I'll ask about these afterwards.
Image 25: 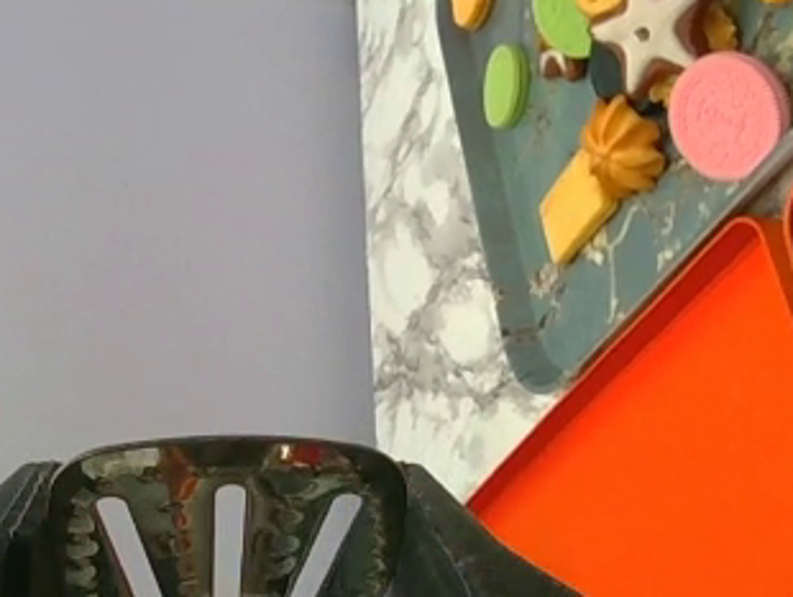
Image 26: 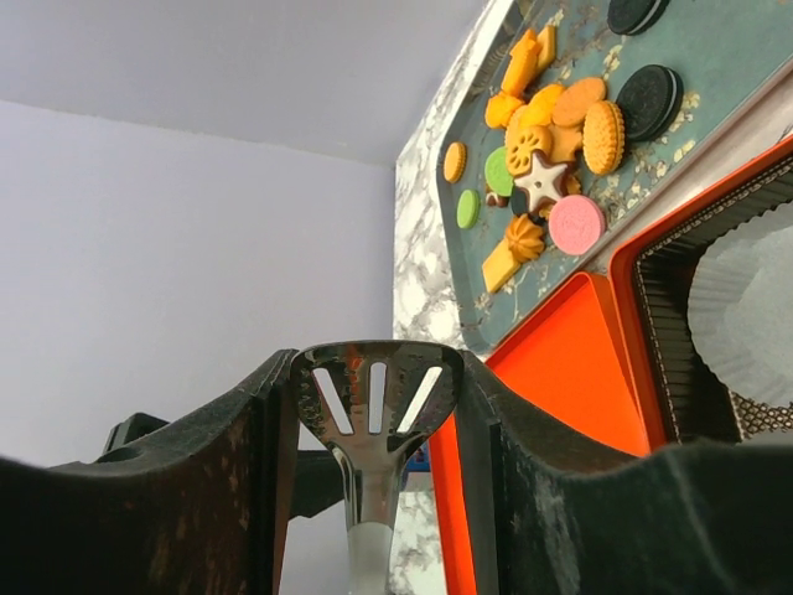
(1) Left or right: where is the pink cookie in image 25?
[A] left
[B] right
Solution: B
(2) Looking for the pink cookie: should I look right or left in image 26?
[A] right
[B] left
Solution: A
